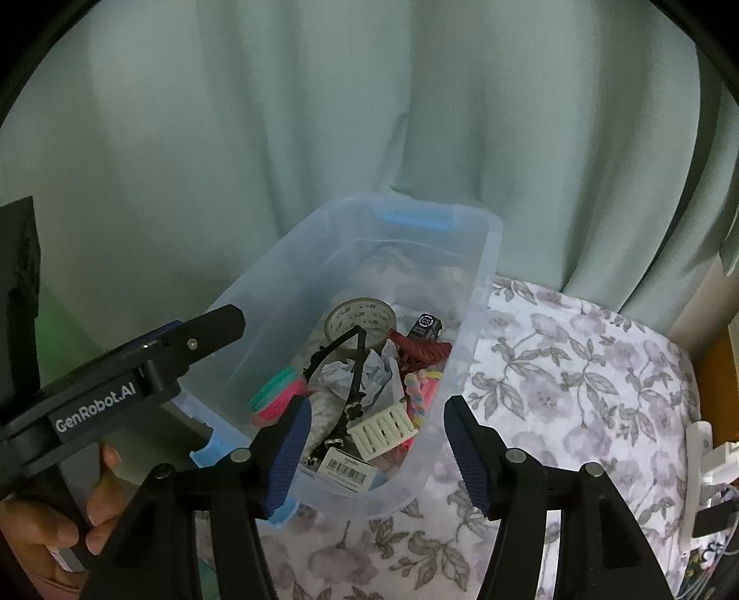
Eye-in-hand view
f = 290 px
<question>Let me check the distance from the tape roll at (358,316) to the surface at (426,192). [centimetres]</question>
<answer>I'd say 21.4 cm.</answer>
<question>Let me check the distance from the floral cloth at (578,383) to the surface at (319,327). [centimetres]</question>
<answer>I'd say 36.8 cm.</answer>
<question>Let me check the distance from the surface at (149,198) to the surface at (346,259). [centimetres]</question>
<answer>I'd say 27.3 cm.</answer>
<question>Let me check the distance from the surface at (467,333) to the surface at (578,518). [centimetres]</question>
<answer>I'd say 13.3 cm.</answer>
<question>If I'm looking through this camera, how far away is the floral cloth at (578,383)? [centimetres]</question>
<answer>Roughly 29.0 cm from the viewpoint.</answer>
